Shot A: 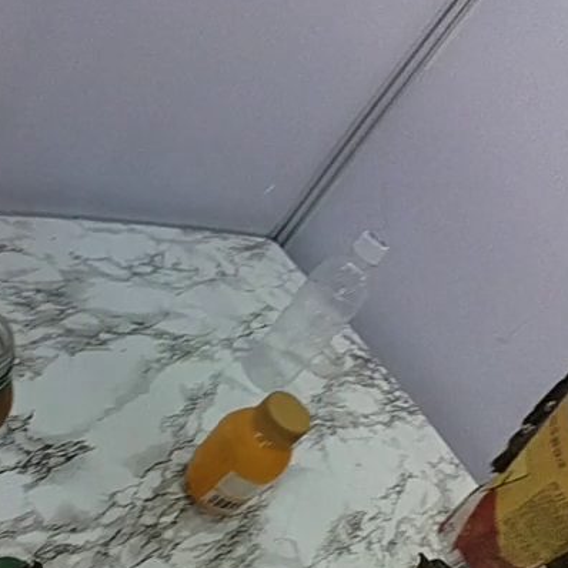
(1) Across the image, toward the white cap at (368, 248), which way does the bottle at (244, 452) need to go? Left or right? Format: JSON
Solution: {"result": "right"}
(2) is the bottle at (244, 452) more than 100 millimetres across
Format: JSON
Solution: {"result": false}
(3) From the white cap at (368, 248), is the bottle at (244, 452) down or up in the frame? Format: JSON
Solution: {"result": "down"}
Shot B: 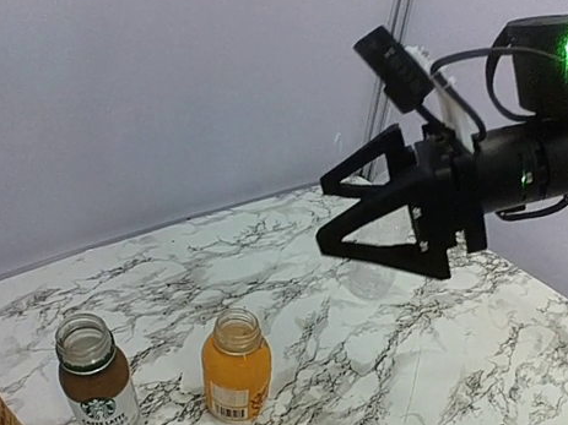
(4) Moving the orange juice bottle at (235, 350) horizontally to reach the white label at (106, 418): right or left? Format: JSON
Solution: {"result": "left"}
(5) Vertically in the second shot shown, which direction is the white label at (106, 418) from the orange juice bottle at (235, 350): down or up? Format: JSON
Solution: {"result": "down"}
